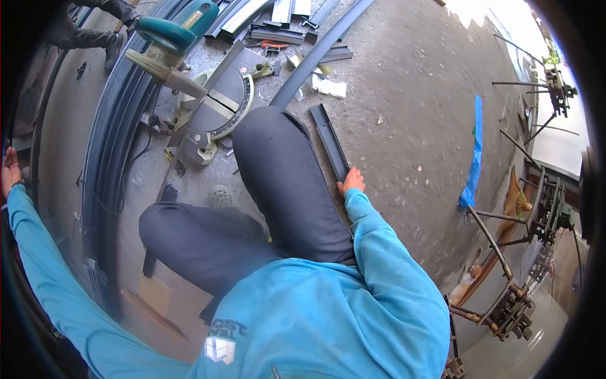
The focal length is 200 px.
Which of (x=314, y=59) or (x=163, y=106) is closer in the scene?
(x=314, y=59)

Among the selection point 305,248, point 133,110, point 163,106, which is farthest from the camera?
point 163,106

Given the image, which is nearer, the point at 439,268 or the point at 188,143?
the point at 188,143

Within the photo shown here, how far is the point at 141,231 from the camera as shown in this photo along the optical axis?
327mm

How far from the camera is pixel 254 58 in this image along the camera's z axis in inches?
21.85

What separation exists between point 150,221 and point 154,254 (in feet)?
0.252

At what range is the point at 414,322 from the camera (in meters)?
0.144

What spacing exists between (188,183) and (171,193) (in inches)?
3.67

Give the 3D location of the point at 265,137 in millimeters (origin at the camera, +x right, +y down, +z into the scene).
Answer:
(-49, -86, 278)

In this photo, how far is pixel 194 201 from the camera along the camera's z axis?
74.1cm

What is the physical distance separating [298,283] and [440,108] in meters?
0.990

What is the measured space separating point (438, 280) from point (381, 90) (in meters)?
1.268

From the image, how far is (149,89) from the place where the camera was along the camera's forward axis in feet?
1.740

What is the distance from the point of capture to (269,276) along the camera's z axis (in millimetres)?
365

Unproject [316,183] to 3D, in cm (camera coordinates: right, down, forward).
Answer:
(3.2, -1.9, 33.2)

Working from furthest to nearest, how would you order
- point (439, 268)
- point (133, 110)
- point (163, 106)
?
point (439, 268)
point (163, 106)
point (133, 110)

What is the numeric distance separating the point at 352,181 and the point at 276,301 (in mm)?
496

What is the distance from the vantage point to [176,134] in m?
0.564

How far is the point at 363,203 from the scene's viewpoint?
54.1 cm

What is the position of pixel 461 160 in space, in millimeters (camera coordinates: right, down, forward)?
(895, -191, 771)

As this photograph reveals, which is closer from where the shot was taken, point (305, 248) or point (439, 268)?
point (305, 248)

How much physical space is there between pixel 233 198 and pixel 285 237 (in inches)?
16.63

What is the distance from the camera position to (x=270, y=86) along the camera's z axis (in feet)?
2.150
